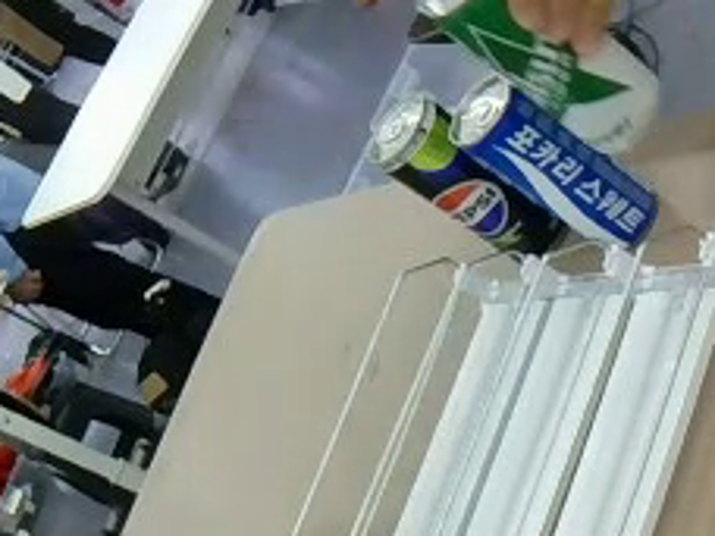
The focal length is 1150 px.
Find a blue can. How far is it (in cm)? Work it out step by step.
Location: (503, 126)
Endpoints: (464, 99), (643, 236)
Apparent size = sqrt((643 - 464)^2 + (236 - 99)^2) = 225 px
Actual size ≈ 13.7 cm
Distance = focal length * actual size / apparent size = 1150 * 13.7 / 225 = 70.0 cm
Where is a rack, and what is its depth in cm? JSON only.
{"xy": [519, 462], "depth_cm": 68.7}
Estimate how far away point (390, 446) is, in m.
0.817
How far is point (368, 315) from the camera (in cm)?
93.8
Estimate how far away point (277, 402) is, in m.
0.997
